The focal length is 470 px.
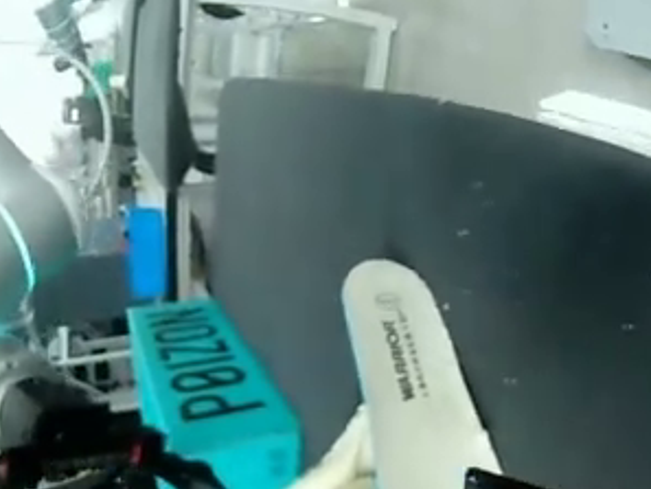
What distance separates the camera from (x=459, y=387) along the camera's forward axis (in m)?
0.267

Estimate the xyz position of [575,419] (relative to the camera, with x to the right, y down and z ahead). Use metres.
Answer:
(0.129, 0.083, 0.199)

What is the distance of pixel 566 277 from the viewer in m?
0.208

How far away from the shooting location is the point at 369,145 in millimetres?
360

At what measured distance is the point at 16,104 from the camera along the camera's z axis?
4085 millimetres

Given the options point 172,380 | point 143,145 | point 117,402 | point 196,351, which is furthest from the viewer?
point 117,402

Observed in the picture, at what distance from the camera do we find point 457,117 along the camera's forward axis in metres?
0.275

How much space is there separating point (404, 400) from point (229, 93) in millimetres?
568

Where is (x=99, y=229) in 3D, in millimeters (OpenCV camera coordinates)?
(-1019, -97, 1937)

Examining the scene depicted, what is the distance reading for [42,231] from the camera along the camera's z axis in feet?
1.153

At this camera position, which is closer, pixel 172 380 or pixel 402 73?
pixel 172 380

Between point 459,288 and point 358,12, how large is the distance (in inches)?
53.62

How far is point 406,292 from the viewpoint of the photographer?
29.8cm

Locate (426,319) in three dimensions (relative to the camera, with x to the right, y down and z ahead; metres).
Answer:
(0.065, 0.047, 0.290)

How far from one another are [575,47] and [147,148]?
4.620 ft

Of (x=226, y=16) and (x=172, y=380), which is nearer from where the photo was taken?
(x=172, y=380)

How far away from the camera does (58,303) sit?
5.630 ft

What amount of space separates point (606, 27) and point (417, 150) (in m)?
0.762

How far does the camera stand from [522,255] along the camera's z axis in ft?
0.768

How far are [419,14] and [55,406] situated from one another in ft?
4.737

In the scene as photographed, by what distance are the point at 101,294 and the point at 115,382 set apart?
7.999 feet

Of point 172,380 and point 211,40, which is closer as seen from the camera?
point 172,380

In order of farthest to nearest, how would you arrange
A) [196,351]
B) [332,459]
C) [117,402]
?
[117,402] → [196,351] → [332,459]
